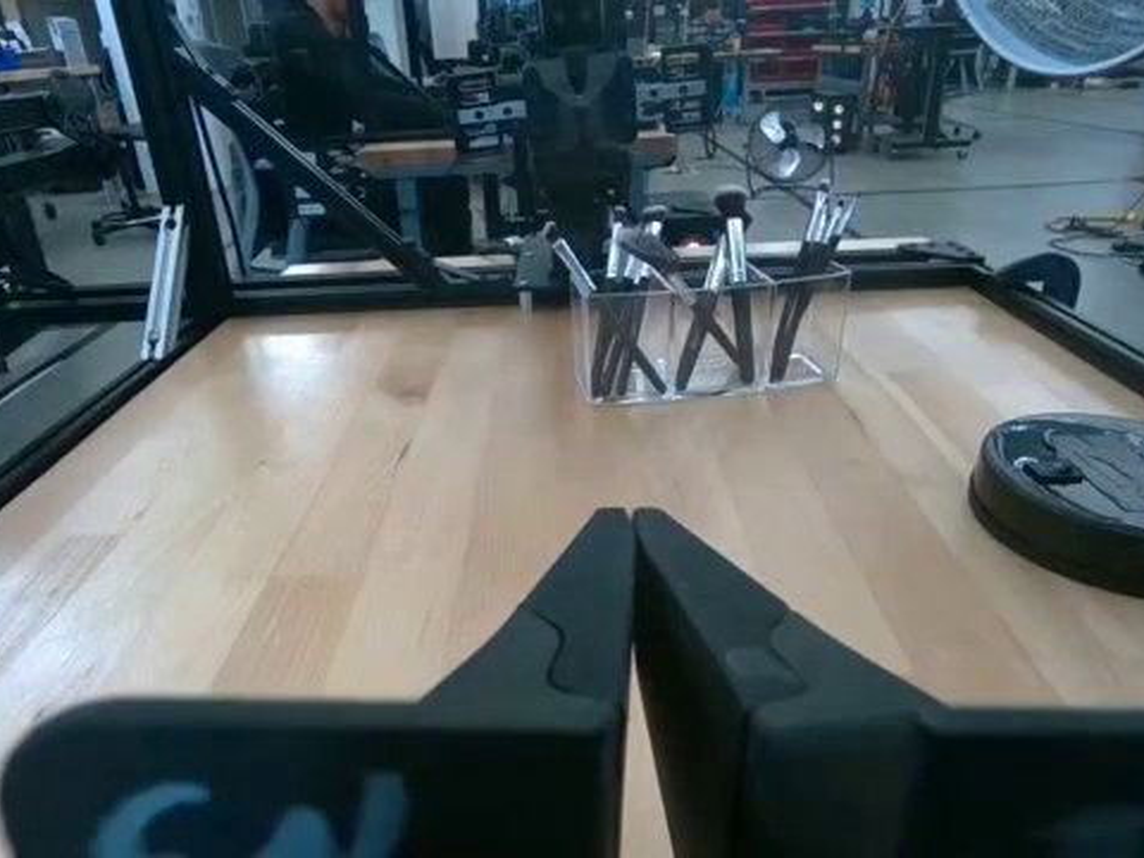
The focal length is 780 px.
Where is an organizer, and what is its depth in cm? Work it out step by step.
Position in the image: (685, 332)
Opposite edges: (710, 292), (718, 394)
Size in pixels = √((718 − 710)² + (394 − 292)²) = 102 px
True size ≈ 7.1 cm
Depth = focal length × true size / size in pixels = 780 × 7.1 / 102 = 54.3 cm
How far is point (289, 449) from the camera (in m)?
0.497
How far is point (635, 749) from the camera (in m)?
0.269
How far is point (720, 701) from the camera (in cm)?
6.6
